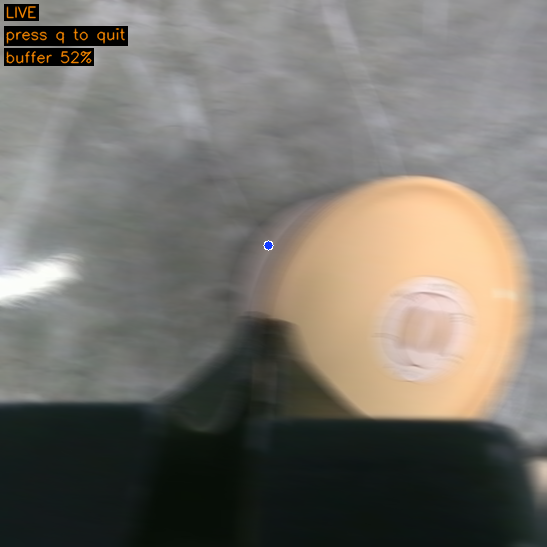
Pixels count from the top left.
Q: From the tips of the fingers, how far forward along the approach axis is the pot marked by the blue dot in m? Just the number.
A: 0.071
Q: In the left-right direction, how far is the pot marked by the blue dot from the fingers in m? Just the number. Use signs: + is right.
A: -0.005
